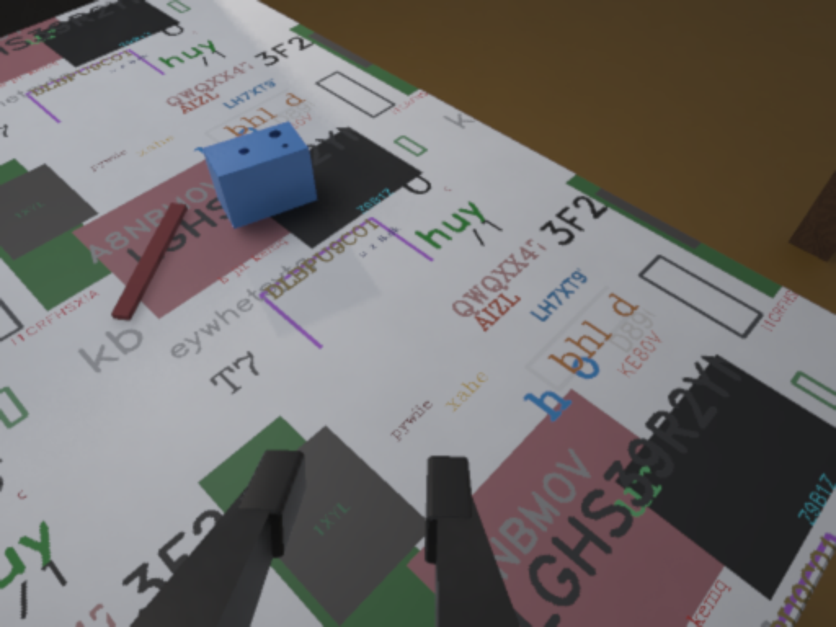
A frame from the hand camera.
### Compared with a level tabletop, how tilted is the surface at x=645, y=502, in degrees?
Roughly 0°.

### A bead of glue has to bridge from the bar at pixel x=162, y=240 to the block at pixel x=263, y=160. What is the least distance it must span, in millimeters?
Roughly 26 mm.

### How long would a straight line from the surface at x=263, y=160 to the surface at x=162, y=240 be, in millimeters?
Roughly 102 mm.

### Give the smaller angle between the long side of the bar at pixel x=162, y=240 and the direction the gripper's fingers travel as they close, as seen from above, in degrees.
Roughly 85°.

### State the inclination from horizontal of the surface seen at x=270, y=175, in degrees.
Roughly 90°.

